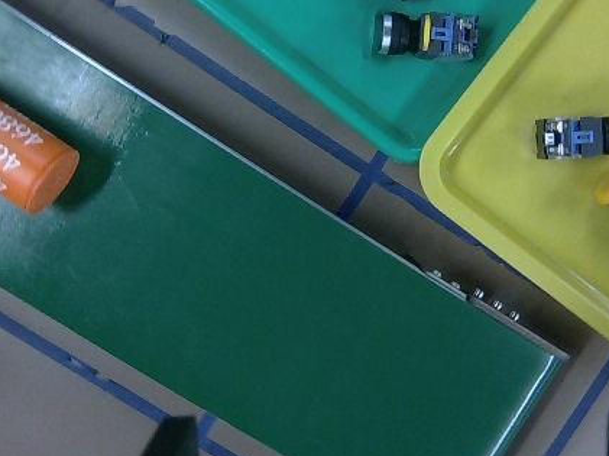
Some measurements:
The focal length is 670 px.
Input: To aim at the yellow buttons located at <592, 136>, where should the TCP go, across and up or down (centimeters)? No need to be exact.
Output: Right 16cm, up 6cm.
Input: Where along the depth axis is the yellow buttons located at <592, 136>, counting from the camera (centimeters)? No need to be exact.
Output: 47cm.
